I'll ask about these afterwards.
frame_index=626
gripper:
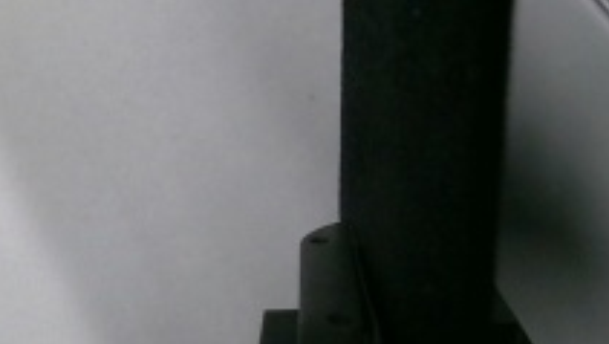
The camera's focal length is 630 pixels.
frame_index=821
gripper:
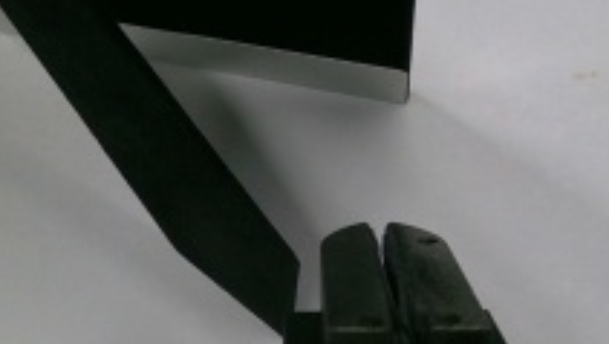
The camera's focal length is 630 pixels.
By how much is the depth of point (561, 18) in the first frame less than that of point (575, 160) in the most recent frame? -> 7.2 cm
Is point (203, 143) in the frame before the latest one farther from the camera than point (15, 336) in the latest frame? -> no
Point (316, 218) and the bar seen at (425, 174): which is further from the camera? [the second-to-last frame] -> point (316, 218)
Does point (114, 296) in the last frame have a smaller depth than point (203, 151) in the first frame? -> no
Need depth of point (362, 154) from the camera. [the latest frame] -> around 21.5 cm
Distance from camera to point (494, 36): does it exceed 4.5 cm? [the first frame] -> yes
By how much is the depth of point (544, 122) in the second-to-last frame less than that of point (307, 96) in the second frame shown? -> 9.5 cm
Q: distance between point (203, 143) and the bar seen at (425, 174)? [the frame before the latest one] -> around 7.3 cm
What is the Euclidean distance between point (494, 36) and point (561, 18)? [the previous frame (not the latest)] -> around 8.9 cm
